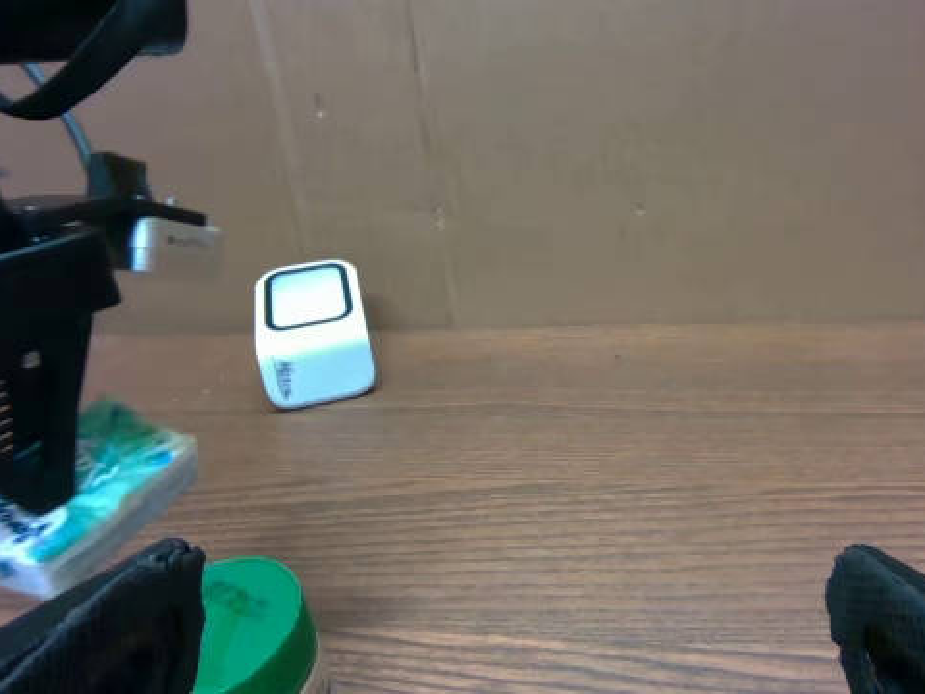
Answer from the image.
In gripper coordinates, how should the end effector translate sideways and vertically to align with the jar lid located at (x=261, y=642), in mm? 93 millimetres to the left / 109 millimetres down
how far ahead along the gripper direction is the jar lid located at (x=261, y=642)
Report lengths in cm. ~7.8 centimetres
